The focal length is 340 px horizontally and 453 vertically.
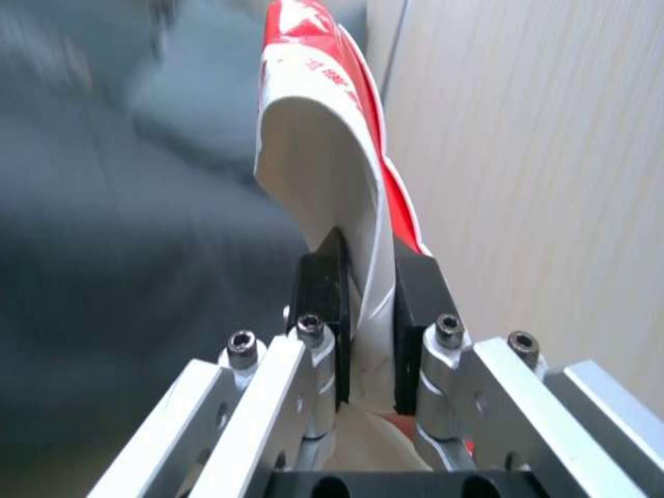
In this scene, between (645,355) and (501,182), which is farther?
(501,182)

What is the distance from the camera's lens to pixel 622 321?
1.500ft

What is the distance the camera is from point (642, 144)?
442mm

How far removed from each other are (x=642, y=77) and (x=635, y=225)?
146 millimetres

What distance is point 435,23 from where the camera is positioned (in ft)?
2.256

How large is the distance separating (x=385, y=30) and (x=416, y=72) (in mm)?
129

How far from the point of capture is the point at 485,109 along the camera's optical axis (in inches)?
23.91

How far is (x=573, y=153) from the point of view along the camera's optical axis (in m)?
0.502

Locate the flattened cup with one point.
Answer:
(325, 159)

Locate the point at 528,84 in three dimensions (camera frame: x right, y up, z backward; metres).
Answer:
(0.321, 0.203, -0.551)

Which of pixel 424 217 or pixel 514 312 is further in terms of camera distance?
pixel 424 217

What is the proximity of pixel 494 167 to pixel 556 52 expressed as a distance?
155 mm

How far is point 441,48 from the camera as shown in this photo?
677 millimetres

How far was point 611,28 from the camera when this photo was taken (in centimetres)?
46.6

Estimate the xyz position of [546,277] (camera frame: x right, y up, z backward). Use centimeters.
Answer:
(33.7, -3.2, -53.0)

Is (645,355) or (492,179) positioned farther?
(492,179)

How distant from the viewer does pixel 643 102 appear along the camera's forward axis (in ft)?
1.450

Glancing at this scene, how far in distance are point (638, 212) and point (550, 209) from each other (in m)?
0.105
